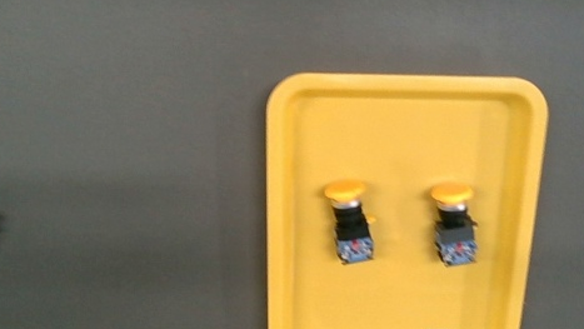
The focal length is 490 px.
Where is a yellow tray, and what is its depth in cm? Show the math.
Location: (347, 325)
Opposite edges: (268, 232), (532, 232)
Size in the image = 532 - 268 = 264 px
Physical size ~ 26.4 cm
Depth = focal length * physical size / size in the image = 490 * 26.4 / 264 = 49.0 cm
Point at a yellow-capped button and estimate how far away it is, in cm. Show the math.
Location: (449, 194)
Opposite edges: (430, 194), (472, 194)
Size in the image = 472 - 430 = 42 px
Physical size ~ 3.9 cm
Depth = focal length * physical size / size in the image = 490 * 3.9 / 42 = 45.5 cm
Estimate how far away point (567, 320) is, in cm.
54.3
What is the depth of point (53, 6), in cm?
45.1
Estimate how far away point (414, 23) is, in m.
0.46
